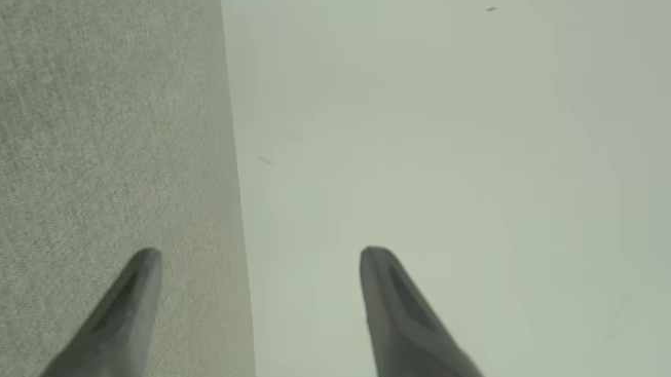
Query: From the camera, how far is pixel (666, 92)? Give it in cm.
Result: approximately 57.7 cm
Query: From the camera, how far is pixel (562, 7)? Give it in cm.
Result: approximately 56.8 cm
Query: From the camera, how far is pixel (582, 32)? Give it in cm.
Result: approximately 57.4 cm
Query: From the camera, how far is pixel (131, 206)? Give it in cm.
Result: approximately 21.3 cm
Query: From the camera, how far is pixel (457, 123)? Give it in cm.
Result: approximately 59.8 cm
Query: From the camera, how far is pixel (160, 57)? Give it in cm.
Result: approximately 25.8 cm
